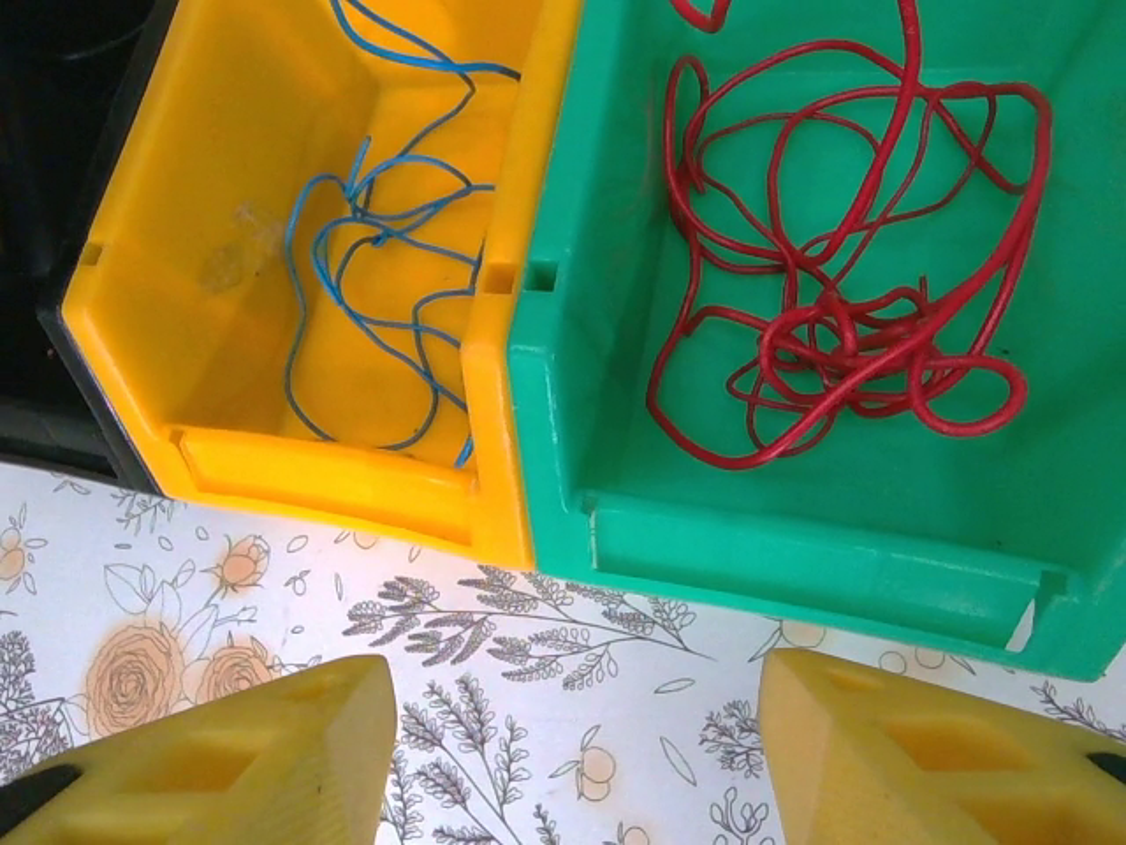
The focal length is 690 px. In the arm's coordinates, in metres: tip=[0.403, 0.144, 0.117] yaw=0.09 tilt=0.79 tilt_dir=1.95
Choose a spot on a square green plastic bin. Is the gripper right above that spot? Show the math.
Square green plastic bin: at (627, 502)
Spot straight below the gripper: (676, 662)
Error right in the image ≈ -0.002 m
Error up in the image ≈ 0.034 m
Image right, in the arm's axes = (cos(yaw), sin(yaw)) = (cos(0.09), sin(0.09)) = (0.996, 0.090)
Image up, in the arm's axes = (-sin(yaw), cos(yaw)) = (-0.090, 0.996)
Move = error right × image right + error up × image up = -0.002 × (0.996, 0.090) + 0.034 × (-0.090, 0.996) = (-0.005, 0.034) m
Goal = tip + move = (0.403, 0.144) + (-0.005, 0.034) = (0.398, 0.178) m
Distance to move = √((-0.005)² + 0.034²) = 0.034 m
Lined up (within 0.02 m)? 0.034 ≥ 0.02, so no
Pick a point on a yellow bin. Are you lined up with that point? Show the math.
Yellow bin: at (264, 101)
Spot straight below the gripper: (676, 662)
Error right in the image ≈ -0.119 m
Error up in the image ≈ 0.178 m
Image right, in the arm's axes = (cos(yaw), sin(yaw)) = (cos(0.09), sin(0.09)) = (0.996, 0.090)
Image up, in the arm's axes = (-sin(yaw), cos(yaw)) = (-0.090, 0.996)
Move = error right × image right + error up × image up = -0.119 × (0.996, 0.090) + 0.178 × (-0.090, 0.996) = (-0.135, 0.167) m
Goal = tip + move = (0.403, 0.144) + (-0.135, 0.167) = (0.268, 0.311) m
Distance to move = √((-0.135)² + 0.167²) = 0.215 m
Lined up (within 0.02 m)? 0.215 ≥ 0.02, so no
